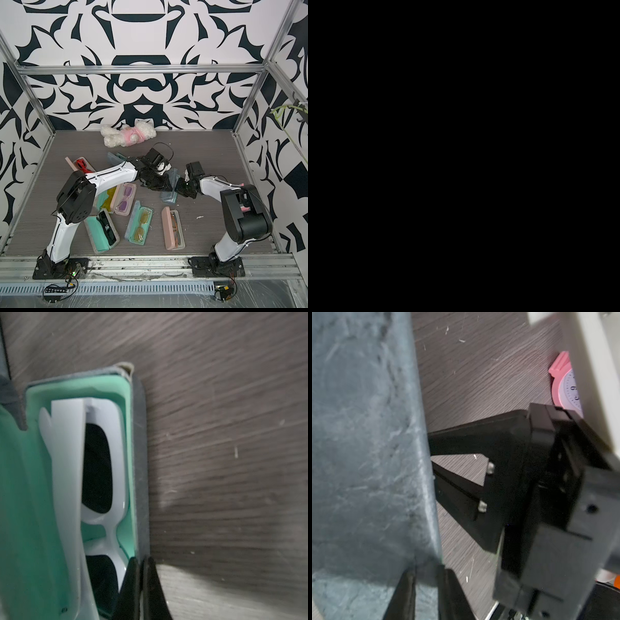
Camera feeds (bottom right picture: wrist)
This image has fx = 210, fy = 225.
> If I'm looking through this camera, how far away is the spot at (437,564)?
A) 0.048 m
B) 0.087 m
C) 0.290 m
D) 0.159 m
B
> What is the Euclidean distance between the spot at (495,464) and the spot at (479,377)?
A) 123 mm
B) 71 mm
A
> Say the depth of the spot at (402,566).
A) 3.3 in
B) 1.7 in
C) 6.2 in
A
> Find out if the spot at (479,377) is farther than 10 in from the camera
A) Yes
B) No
B
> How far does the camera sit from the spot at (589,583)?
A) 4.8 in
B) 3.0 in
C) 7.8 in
B
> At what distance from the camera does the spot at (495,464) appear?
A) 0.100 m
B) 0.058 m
A
